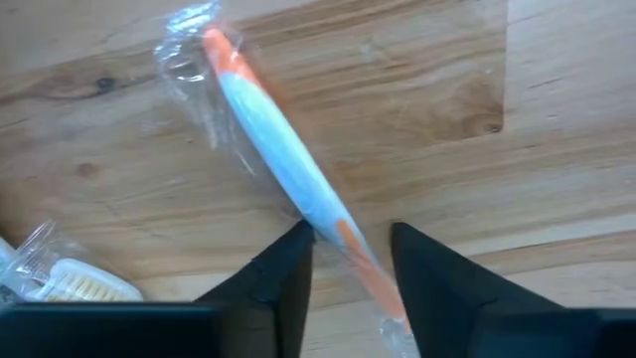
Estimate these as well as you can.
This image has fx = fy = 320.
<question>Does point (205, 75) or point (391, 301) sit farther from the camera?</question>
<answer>Point (391, 301).</answer>
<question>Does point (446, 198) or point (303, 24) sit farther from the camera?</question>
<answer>Point (446, 198).</answer>
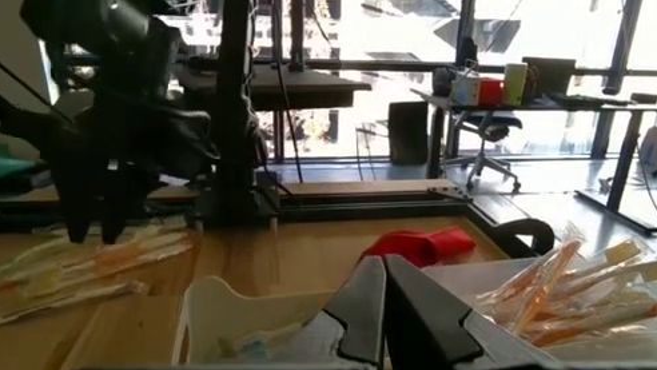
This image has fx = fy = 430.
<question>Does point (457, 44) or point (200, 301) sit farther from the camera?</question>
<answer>Point (457, 44).</answer>
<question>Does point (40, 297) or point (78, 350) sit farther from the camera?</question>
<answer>Point (40, 297).</answer>
